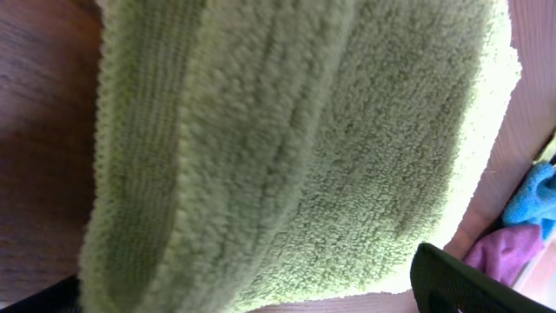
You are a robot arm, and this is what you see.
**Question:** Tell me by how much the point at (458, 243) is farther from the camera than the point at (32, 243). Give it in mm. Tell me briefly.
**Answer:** 251 millimeters.

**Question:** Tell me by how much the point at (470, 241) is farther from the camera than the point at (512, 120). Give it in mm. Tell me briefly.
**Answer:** 82 millimeters.

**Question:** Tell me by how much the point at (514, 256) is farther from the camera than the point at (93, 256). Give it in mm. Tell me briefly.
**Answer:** 282 millimeters.

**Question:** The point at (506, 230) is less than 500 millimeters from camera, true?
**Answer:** Yes

